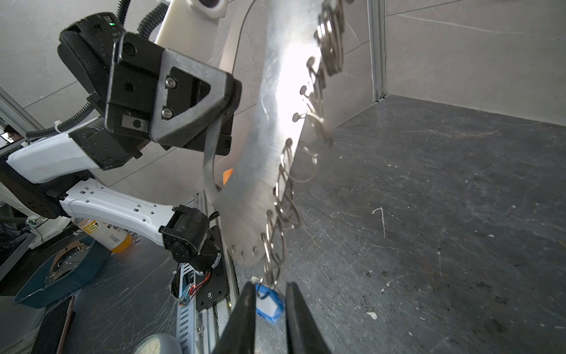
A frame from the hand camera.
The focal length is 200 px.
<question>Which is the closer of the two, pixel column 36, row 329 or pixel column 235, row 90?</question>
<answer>Pixel column 235, row 90</answer>
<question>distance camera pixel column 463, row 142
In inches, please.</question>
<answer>17.7 inches</answer>
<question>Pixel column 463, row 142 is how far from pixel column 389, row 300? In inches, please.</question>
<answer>15.4 inches</answer>
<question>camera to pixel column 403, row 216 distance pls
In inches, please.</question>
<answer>14.9 inches</answer>
